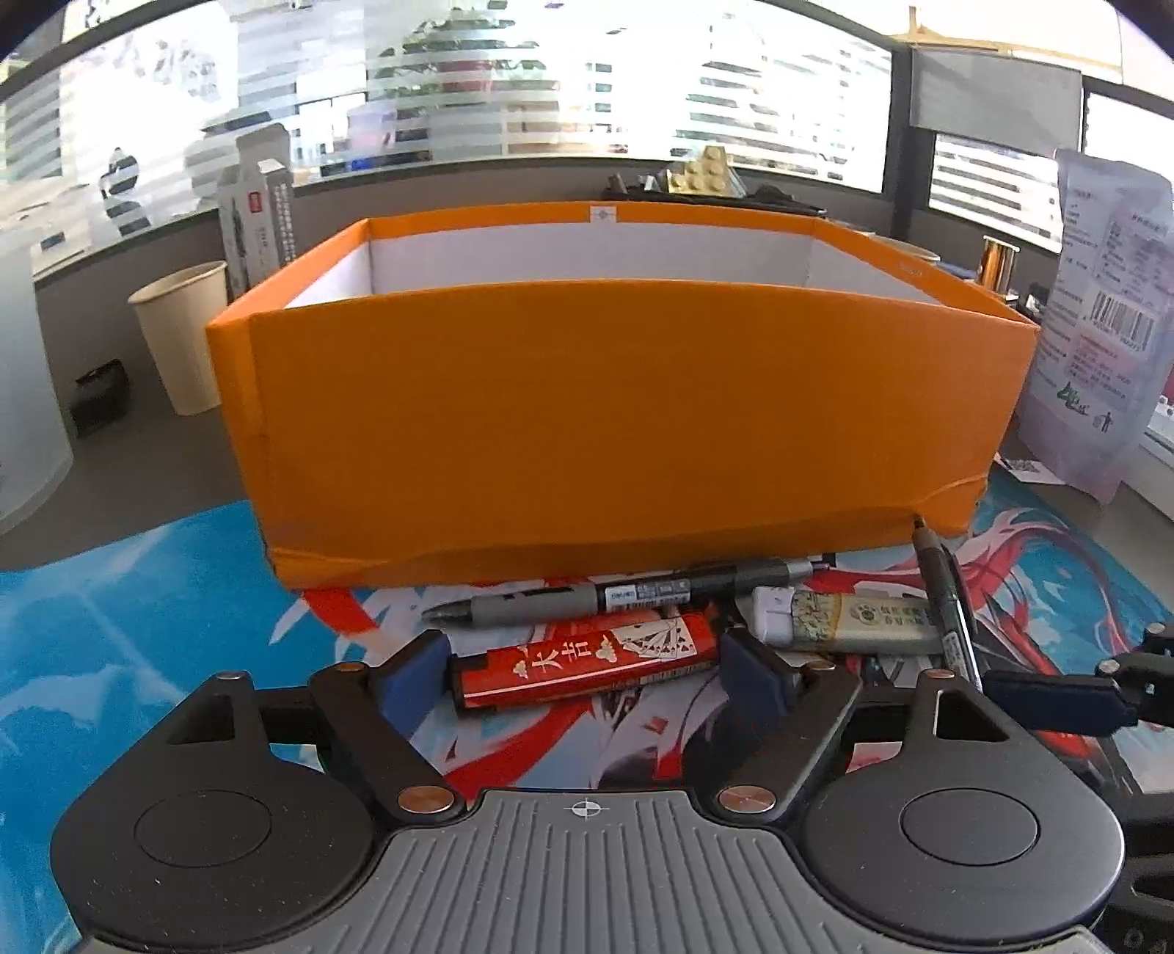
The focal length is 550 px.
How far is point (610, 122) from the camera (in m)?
0.401
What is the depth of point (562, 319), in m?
0.131
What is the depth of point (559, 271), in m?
0.303
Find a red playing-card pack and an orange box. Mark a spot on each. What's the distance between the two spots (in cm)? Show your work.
Red playing-card pack: pixel (596, 660), depth ≈ 14.5 cm
Orange box: pixel (560, 389), depth ≈ 14.1 cm
Gap in the image plane ≈ 7.3 cm
Depth gap = 14.5 - 14.1 = 0.4 cm
Straight-line distance = sqrt(gap in the image plane^2 + depth gap^2) = sqrt(7.3^2 + 0.4^2) = 7.3 cm
